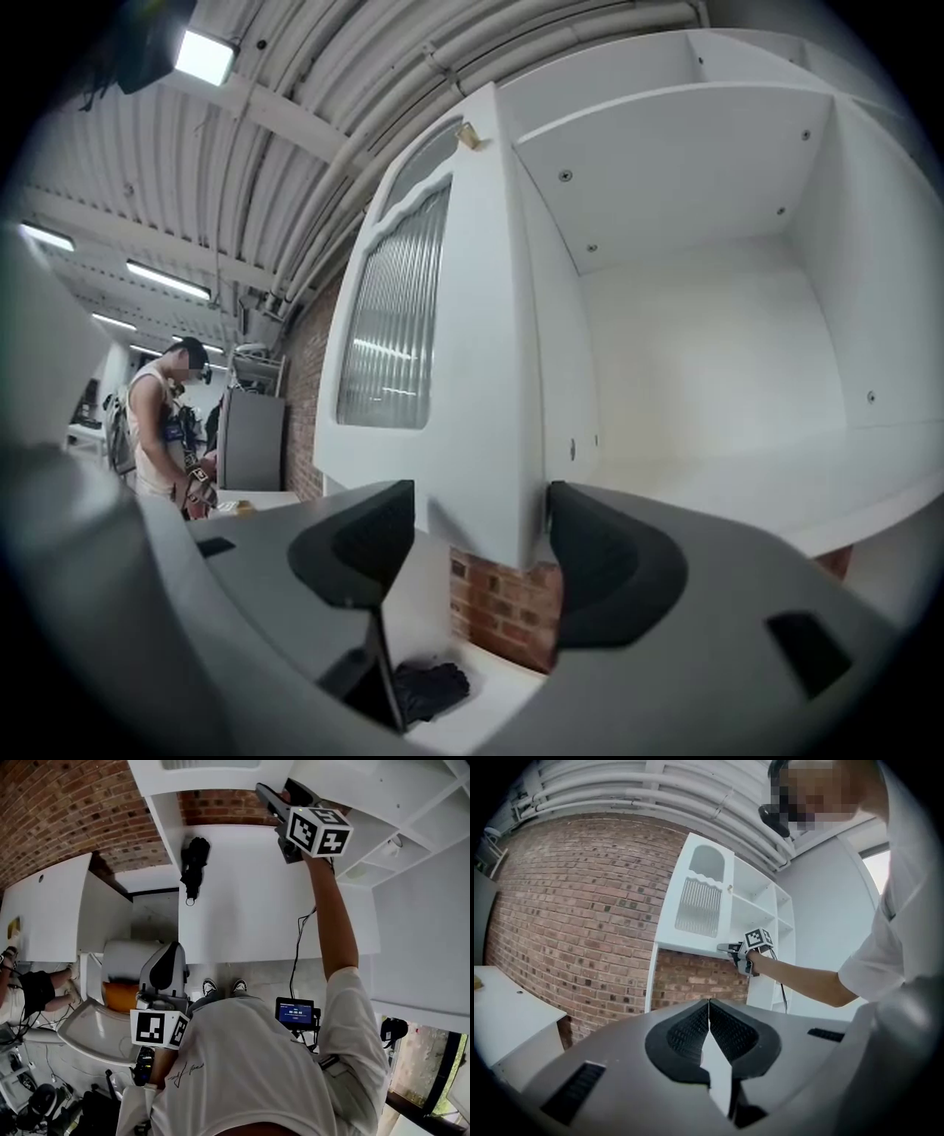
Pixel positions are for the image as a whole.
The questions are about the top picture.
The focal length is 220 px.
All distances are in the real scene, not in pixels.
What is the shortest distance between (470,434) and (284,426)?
2677mm

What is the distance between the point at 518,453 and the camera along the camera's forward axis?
0.309ft

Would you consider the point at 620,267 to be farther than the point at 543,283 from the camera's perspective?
Yes

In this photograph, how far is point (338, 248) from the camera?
1351 mm

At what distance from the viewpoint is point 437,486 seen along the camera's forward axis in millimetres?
104

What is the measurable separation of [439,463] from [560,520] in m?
0.06

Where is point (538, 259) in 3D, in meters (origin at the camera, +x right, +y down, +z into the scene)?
(0.038, -0.069, 0.122)

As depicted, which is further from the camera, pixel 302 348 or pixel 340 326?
pixel 302 348

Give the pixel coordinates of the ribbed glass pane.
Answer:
(398, 322)

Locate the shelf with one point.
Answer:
(694, 371)

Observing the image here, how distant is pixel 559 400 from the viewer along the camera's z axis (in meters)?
0.12

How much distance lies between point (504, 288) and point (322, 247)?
74.27 inches

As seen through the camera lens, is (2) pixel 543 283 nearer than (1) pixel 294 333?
Yes

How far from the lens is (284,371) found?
2.15 meters

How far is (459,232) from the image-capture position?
0.14 m

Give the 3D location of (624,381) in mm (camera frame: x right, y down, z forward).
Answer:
(221, 10, 292)

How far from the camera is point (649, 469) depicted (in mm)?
253

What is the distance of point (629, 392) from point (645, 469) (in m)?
0.11

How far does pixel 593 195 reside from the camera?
207 mm
